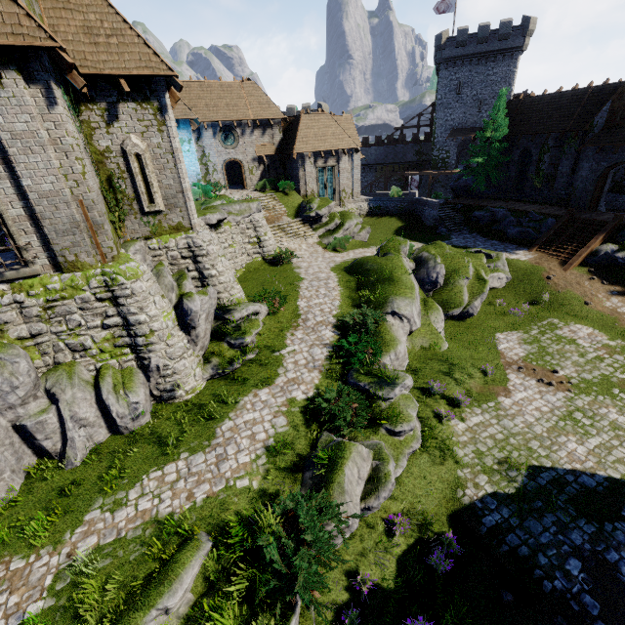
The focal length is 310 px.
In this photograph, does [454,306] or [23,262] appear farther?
[454,306]

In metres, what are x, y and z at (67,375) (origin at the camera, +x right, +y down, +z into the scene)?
(-7.85, 2.02, 10.03)

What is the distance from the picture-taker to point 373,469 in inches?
366

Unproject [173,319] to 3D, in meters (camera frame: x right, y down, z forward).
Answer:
(-5.09, 0.27, 11.44)

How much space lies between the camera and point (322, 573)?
798 centimetres

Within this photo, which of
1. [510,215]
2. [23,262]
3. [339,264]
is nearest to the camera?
[23,262]

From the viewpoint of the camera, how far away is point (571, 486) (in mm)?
10078

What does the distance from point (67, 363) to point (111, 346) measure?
4.42ft

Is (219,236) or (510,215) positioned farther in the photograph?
(510,215)

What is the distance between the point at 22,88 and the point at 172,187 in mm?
5347

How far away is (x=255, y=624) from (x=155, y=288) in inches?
378

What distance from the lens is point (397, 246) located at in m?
21.5

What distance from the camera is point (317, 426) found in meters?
10.8

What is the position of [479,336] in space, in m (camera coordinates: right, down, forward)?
(9.53, 1.37, 17.89)

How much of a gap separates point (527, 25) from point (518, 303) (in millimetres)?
42229

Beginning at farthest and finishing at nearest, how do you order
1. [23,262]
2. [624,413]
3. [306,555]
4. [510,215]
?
1. [510,215]
2. [624,413]
3. [23,262]
4. [306,555]

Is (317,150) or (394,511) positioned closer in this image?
(394,511)

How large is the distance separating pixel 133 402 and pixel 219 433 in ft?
9.88

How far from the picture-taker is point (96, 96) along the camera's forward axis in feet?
36.0

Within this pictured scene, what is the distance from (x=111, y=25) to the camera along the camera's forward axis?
10.8 m

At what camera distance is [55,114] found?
858 centimetres

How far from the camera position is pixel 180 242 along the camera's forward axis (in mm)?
13680

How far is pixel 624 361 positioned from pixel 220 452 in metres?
18.9
